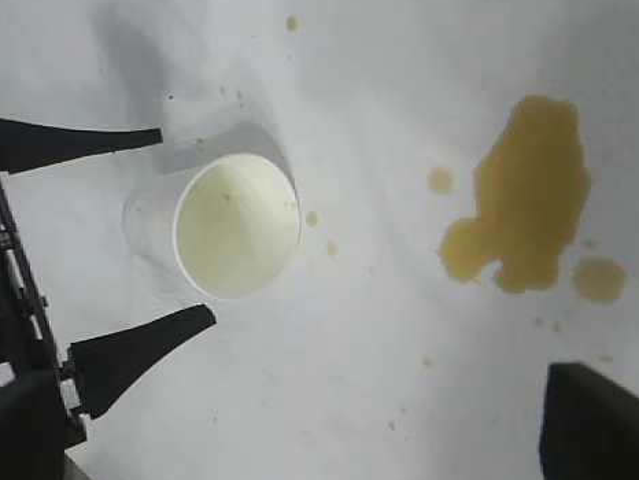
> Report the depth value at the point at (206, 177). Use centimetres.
~34.8 cm.
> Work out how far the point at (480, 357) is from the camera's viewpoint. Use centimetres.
~29.5 cm.
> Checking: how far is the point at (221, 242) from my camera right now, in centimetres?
~39.5 cm.
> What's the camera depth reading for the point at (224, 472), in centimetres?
~42.8 cm.
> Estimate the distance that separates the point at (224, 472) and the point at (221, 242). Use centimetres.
~14.4 cm.
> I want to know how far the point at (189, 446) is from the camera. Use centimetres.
~44.8 cm.
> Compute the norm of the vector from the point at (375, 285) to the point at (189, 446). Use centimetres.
~19.8 cm.
